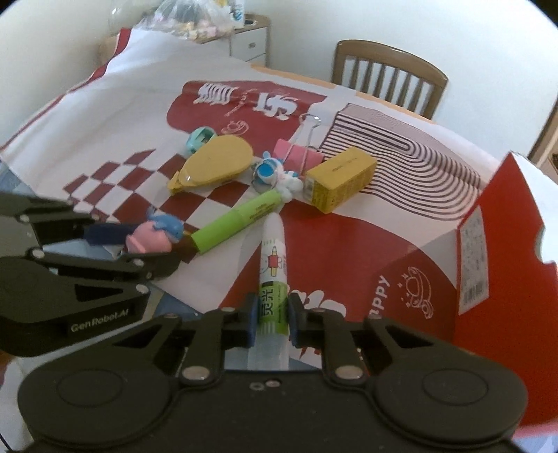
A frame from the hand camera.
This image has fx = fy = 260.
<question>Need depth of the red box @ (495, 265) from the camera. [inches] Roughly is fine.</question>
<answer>Roughly 5 in</answer>
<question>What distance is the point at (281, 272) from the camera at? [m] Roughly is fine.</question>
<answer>Roughly 0.15 m</answer>
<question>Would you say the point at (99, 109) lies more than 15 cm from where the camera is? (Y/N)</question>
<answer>Y</answer>
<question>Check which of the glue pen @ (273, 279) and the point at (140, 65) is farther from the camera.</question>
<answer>The point at (140, 65)</answer>
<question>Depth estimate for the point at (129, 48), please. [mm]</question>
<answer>Roughly 487 mm</answer>
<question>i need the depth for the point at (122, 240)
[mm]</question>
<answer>Roughly 171 mm</answer>
